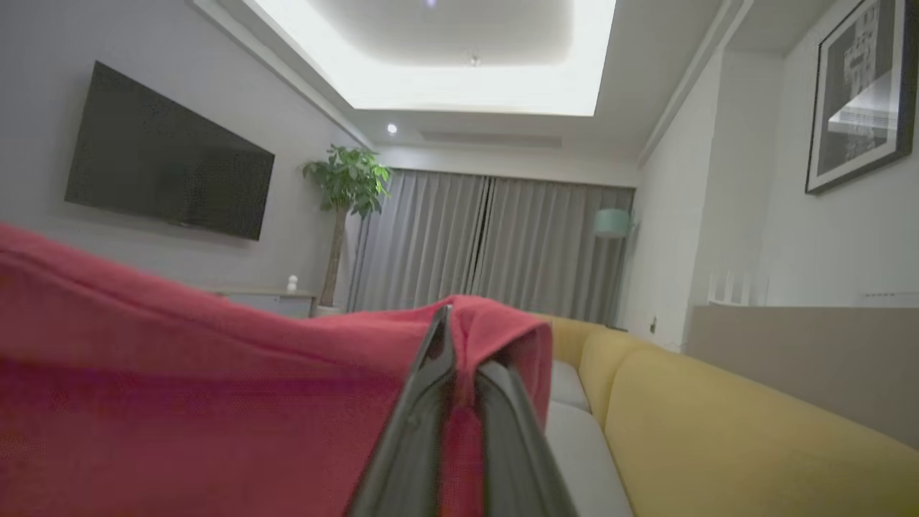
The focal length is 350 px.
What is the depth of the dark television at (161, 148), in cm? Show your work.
Physical size: about 118.8 cm
Edge pixels: (79, 130), (270, 172)
Apparent size = sqrt((270 - 79)^2 + (172 - 130)^2) = 196 px
Distance from the camera = focal length * physical size / apparent size = 350 * 118.8 / 196 = 212.1 cm
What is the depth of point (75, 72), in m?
1.65
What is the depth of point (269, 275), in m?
3.04
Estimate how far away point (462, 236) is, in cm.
398.7
